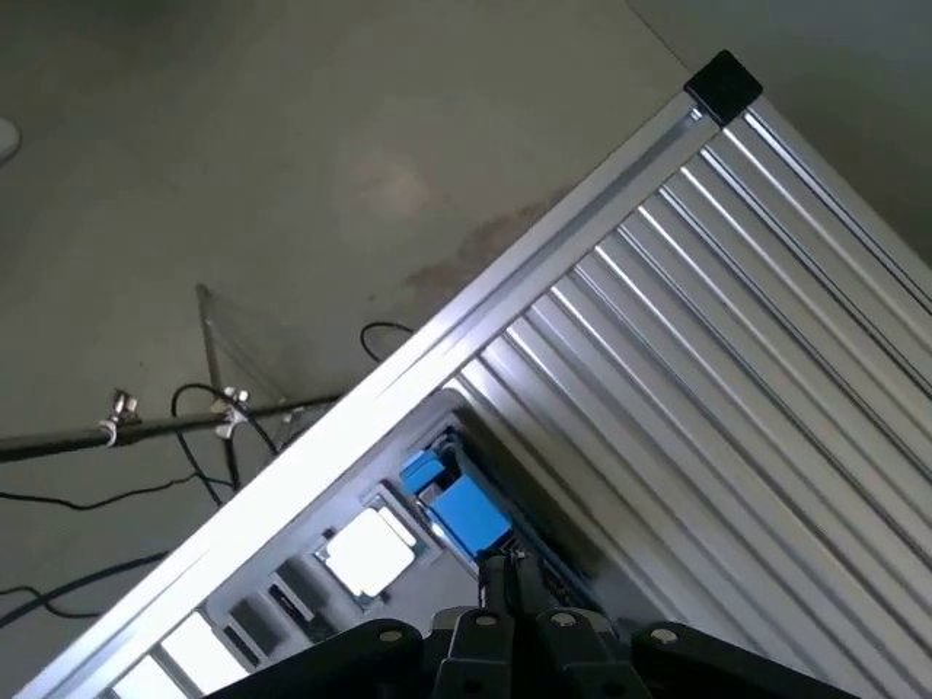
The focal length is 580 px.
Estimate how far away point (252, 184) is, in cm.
123.2
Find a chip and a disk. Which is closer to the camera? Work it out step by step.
Chip: pixel (367, 555), depth ≈ 34.1 cm
Disk: pixel (462, 508), depth ≈ 20.8 cm
Compare the depths: 20.8 < 34.1
Answer: disk
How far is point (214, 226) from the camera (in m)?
1.225
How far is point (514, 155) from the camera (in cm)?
123.3
